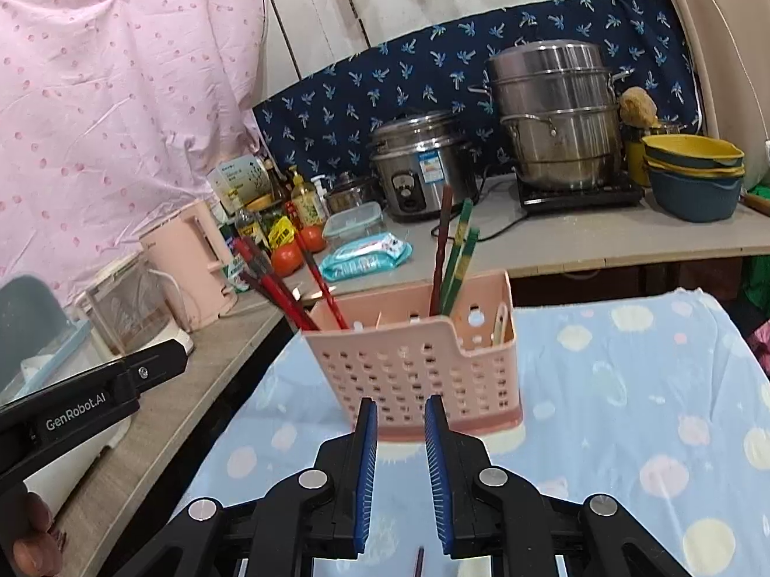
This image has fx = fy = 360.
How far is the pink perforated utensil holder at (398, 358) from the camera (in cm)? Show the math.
Actual size ~ 17.6 cm
Edge pixels: (326, 376), (515, 348)
Size in pixels = sqrt((515 - 326)**2 + (376 - 348)**2) = 191 px
Depth = focal length * actual size / size in pixels = 360 * 17.6 / 191 = 33.2 cm
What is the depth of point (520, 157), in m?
0.697
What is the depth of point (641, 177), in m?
0.694
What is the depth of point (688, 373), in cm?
30.4
